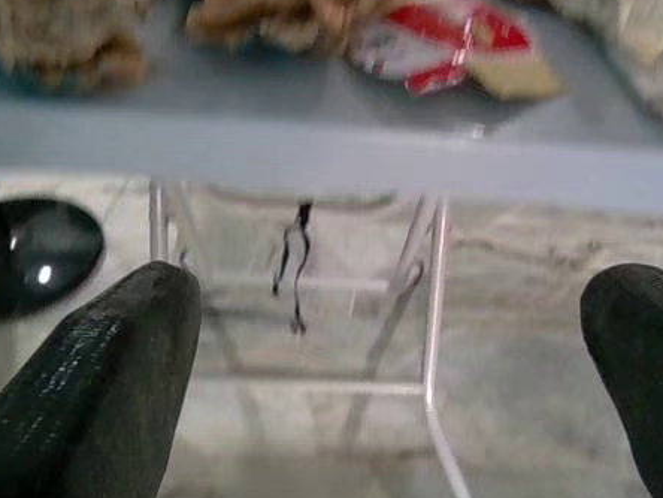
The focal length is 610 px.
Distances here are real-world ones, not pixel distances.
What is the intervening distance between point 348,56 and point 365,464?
0.733 meters

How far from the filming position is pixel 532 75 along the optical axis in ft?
1.121

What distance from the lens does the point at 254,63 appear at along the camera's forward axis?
34.9cm

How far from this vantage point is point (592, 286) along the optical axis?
0.102 meters

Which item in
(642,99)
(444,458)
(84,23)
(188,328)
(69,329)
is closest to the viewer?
(69,329)

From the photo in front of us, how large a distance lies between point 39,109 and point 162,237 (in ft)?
1.752

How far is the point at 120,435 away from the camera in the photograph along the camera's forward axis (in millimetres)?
68

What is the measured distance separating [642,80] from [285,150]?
230 mm

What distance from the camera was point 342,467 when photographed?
930mm

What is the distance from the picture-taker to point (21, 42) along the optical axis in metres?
0.287

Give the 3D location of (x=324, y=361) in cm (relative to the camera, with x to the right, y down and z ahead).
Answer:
(-1.1, 20.1, 107.8)

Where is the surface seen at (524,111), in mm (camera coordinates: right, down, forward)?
(107, -76, 330)

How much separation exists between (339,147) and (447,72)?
0.073m

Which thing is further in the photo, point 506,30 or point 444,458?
point 444,458

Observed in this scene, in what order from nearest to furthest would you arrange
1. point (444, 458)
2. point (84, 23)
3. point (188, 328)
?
point (188, 328) → point (84, 23) → point (444, 458)

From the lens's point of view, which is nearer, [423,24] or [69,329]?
[69,329]

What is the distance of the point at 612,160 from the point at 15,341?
1.063 metres

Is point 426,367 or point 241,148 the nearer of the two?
point 241,148

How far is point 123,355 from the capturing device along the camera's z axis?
2.77 inches

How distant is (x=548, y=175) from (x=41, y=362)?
296mm

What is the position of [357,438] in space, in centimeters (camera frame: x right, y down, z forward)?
(4.3, 30.5, 96.6)

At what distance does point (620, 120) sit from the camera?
1.088ft

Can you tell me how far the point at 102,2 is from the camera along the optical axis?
0.304 meters
